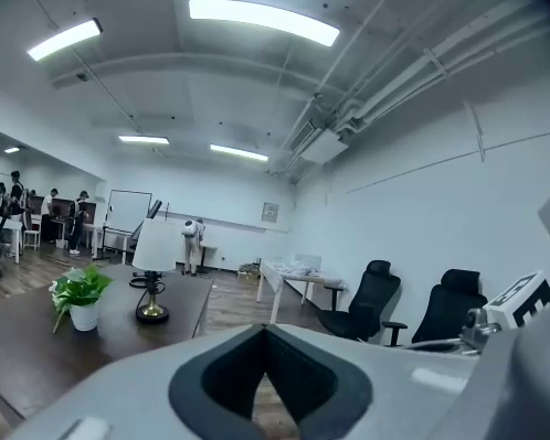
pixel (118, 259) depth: 2.88 m
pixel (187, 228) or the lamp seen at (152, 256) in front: the lamp seen at (152, 256)
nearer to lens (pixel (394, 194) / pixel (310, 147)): pixel (394, 194)
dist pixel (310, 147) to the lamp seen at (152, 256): 2.77 m
